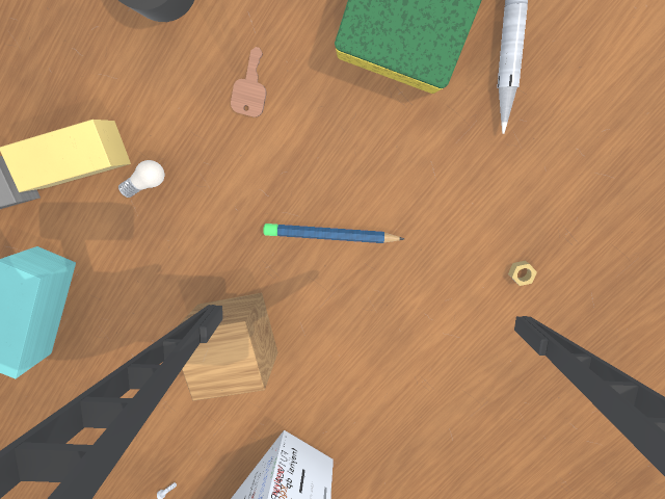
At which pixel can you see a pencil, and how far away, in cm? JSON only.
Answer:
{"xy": [328, 233], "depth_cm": 30.6}

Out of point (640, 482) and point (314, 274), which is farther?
point (640, 482)

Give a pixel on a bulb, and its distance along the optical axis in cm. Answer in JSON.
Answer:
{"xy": [142, 178], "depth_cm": 29.1}

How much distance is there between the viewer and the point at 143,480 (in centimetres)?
38.9

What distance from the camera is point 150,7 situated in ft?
0.831

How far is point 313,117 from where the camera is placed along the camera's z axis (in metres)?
0.293

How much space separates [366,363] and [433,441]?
9.8 centimetres

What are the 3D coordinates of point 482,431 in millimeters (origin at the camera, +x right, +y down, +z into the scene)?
(131, 160, 355)

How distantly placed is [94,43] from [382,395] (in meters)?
0.351

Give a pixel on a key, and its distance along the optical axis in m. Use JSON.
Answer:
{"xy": [249, 89], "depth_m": 0.287}

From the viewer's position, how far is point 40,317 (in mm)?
315

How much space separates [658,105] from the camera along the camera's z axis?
10.97 inches

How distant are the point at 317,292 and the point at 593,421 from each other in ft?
0.857

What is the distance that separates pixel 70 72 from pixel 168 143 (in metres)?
0.084

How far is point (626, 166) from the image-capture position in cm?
29.0

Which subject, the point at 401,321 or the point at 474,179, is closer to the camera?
the point at 474,179

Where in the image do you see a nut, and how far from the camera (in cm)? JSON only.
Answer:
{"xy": [528, 276], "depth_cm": 31.1}

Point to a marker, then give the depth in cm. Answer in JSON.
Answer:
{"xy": [510, 55], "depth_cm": 26.3}

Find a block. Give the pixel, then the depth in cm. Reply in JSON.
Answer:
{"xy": [233, 350], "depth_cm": 28.4}

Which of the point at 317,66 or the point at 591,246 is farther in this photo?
the point at 591,246

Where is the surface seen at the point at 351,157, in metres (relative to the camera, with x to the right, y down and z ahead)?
(0.014, -0.068, 0.299)

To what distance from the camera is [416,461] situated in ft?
1.203

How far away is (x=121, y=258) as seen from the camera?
0.329 meters
